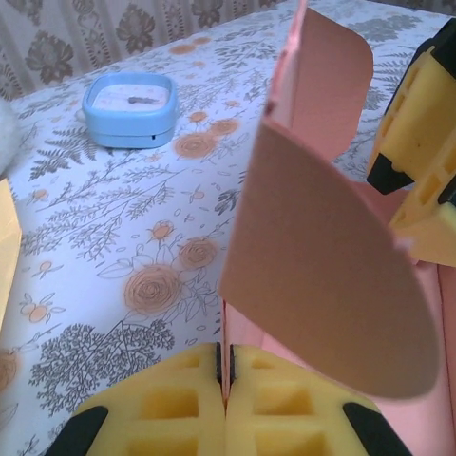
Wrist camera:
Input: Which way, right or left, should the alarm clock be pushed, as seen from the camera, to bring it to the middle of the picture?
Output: right
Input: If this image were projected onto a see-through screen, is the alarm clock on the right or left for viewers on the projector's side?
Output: left
